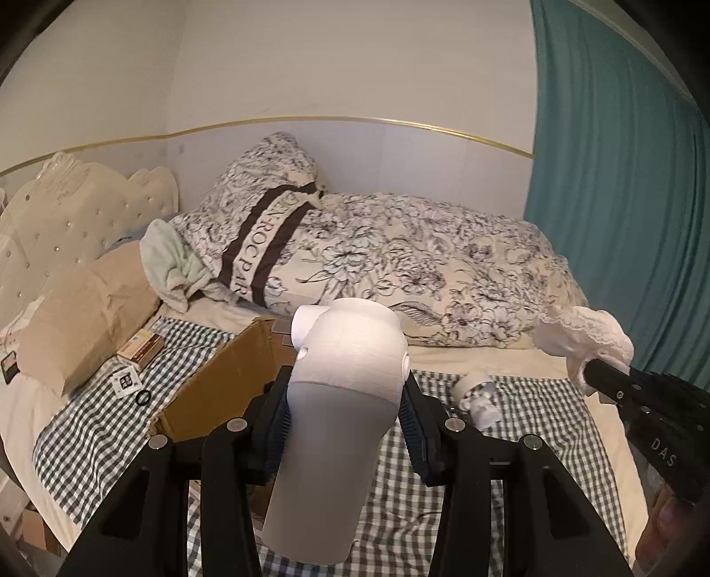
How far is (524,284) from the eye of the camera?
618 millimetres

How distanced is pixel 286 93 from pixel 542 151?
128.4cm

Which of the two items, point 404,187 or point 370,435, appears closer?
point 370,435

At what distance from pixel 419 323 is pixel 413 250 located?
0.617 feet

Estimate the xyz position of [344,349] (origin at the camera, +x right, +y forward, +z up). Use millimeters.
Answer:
(0, 89, -15)

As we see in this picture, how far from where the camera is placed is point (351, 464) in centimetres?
7.8

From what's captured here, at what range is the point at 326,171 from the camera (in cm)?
119.4

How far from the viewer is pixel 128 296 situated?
54.5cm

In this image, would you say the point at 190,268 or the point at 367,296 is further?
the point at 190,268

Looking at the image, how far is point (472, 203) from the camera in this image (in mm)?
1111

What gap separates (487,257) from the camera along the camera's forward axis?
0.72m

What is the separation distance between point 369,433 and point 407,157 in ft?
4.12

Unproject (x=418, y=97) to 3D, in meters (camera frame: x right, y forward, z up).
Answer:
(0.331, 0.934, 0.924)

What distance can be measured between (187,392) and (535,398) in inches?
24.40

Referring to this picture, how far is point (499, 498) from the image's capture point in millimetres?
280

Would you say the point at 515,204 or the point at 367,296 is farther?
the point at 515,204

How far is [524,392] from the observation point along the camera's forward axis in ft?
1.52
